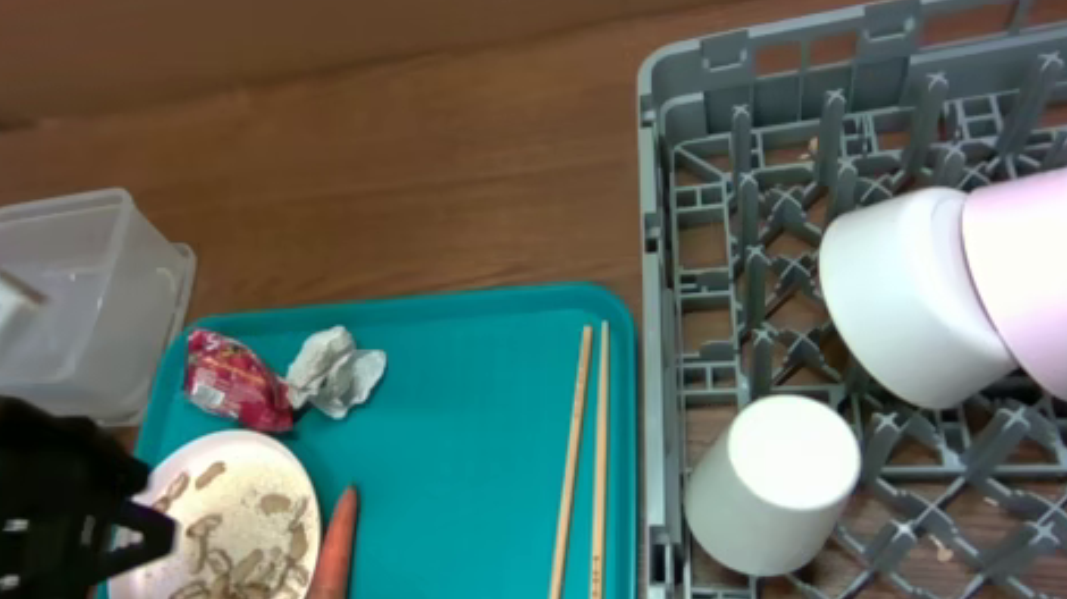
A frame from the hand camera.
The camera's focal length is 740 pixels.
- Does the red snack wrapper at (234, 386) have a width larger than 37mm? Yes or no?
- yes
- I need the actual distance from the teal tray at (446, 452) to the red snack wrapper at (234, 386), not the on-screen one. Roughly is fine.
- about 194mm
